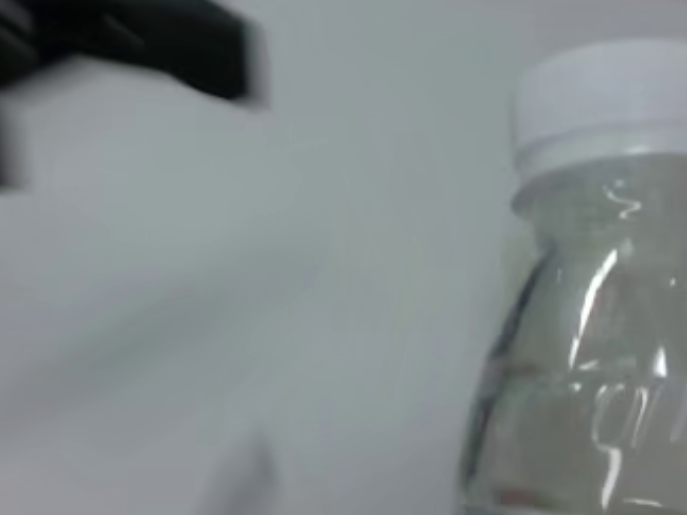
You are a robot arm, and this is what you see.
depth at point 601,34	25 inches
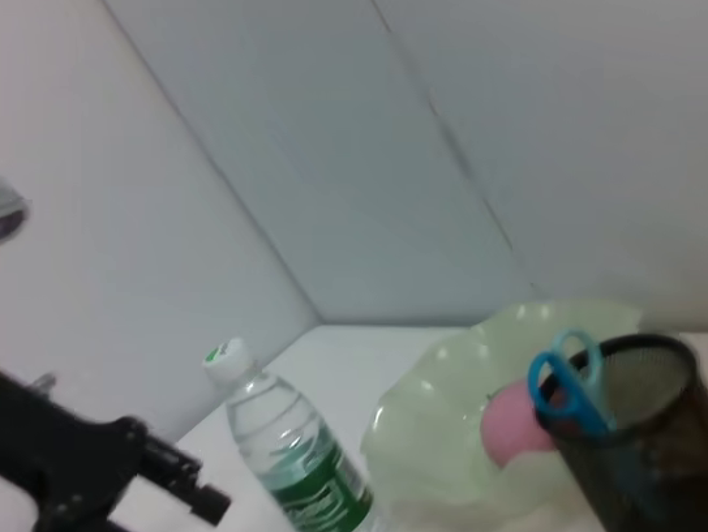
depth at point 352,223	33 inches
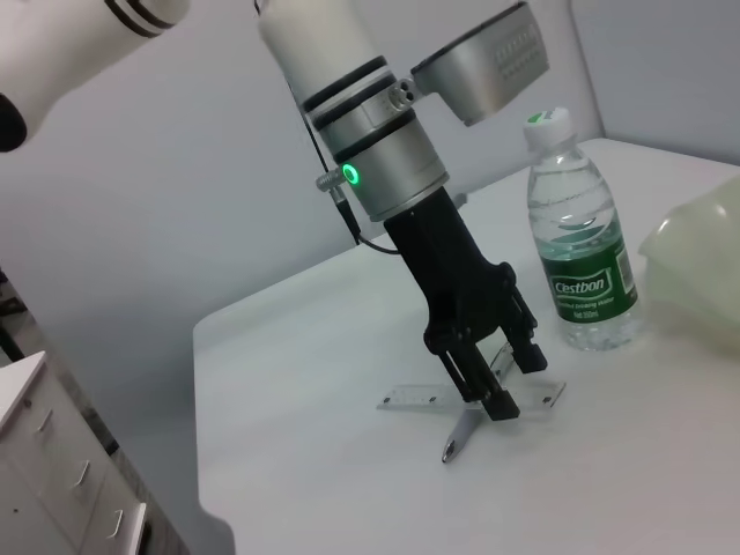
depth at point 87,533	63 inches
